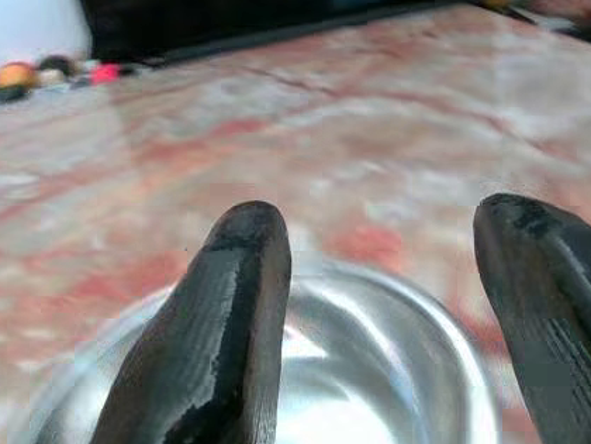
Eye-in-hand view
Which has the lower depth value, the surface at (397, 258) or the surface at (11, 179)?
the surface at (397, 258)

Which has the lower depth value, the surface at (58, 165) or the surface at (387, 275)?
the surface at (387, 275)

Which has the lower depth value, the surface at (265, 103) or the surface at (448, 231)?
the surface at (448, 231)

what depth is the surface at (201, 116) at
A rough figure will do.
~656 millimetres

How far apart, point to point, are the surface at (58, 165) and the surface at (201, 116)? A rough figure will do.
~163 millimetres

